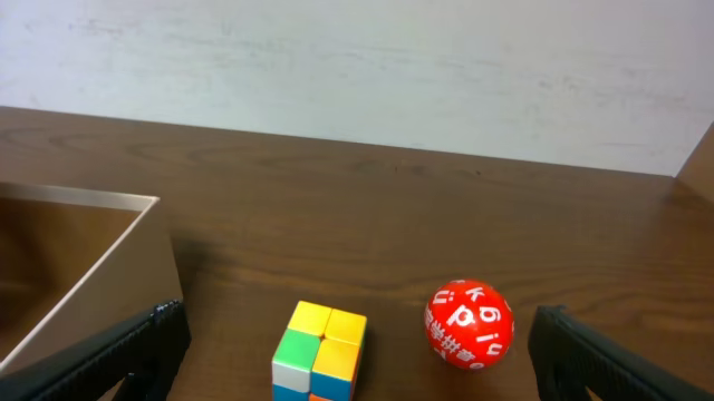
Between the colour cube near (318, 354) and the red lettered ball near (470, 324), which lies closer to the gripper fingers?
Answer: the colour cube
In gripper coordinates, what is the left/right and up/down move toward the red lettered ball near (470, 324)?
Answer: right by 7.7 cm, down by 10.5 cm
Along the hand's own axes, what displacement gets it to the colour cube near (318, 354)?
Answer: left by 2.1 cm, down by 10.4 cm, forward by 8.6 cm
